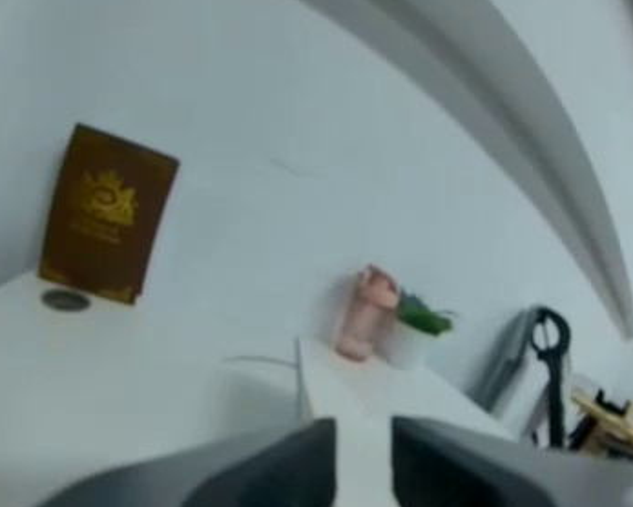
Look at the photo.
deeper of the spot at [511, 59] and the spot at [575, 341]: spot at [575, 341]
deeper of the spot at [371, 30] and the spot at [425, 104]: spot at [425, 104]
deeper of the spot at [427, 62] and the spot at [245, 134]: spot at [427, 62]
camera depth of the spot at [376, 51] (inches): 18.0
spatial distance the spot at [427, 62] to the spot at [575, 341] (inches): 65.6
